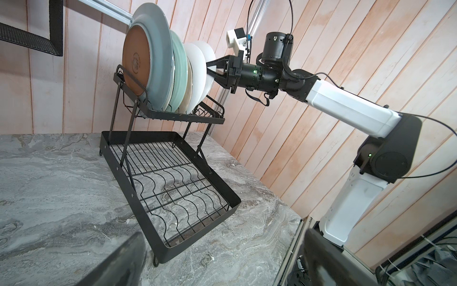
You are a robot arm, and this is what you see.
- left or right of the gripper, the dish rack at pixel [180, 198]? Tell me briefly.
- Left, judging by the image.
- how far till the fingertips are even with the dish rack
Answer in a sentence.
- The dish rack is 31.9 centimeters ahead.
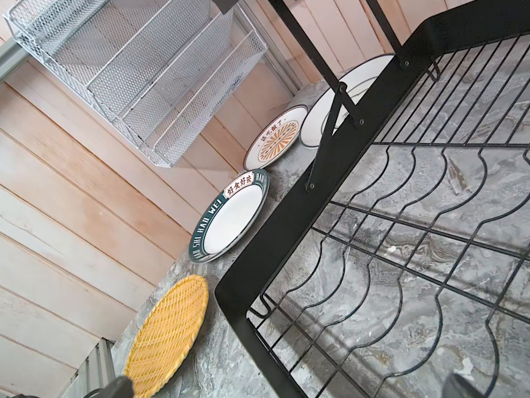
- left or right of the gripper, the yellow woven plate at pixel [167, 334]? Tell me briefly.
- Left, judging by the image.
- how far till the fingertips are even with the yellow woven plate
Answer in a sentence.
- The yellow woven plate is 29.1 centimeters ahead.
